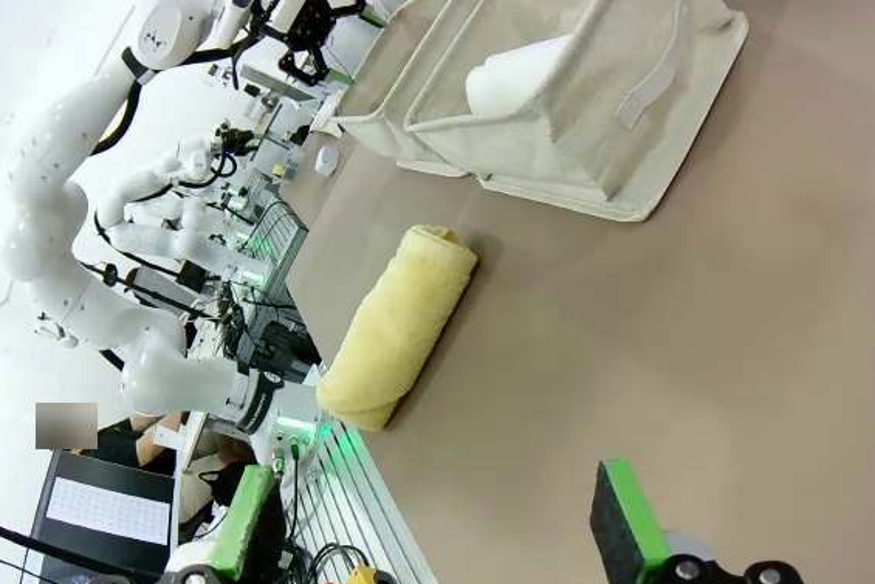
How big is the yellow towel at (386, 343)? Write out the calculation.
Actual size ≈ 22.3 cm
Edges: (345, 420), (448, 229)
Size in the image = √((448 - 345)² + (420 - 229)²) = 217 px
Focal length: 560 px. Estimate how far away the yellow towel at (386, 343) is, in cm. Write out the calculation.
Depth = focal length × actual size / size in the image = 560 × 22.3 / 217 = 57.5 cm
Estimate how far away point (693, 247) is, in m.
0.355
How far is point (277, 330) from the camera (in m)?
2.277
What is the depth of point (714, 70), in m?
0.375
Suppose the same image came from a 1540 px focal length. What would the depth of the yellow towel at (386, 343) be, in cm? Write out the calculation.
Depth = focal length × actual size / size in the image = 1540 × 22.3 / 217 = 158.3 cm
